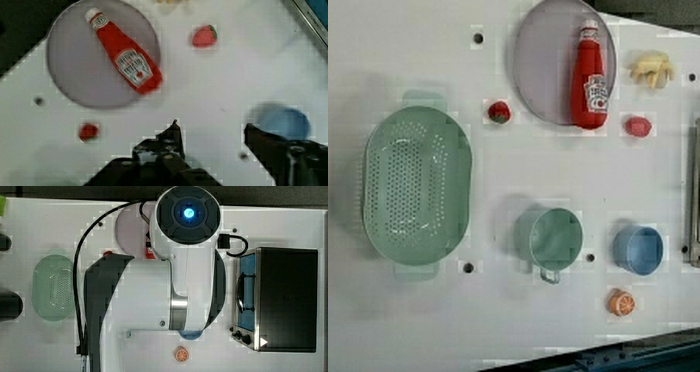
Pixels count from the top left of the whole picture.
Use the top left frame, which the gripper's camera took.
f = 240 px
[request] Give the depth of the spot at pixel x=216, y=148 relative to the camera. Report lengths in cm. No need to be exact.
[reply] 54
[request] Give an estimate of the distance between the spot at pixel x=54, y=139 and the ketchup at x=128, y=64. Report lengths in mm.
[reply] 245
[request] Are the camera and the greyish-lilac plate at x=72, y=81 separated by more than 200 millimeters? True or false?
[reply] true
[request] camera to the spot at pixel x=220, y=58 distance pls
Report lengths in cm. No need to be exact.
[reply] 55
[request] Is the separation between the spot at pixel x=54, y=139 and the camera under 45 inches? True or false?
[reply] true
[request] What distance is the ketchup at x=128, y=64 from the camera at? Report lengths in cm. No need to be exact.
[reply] 48
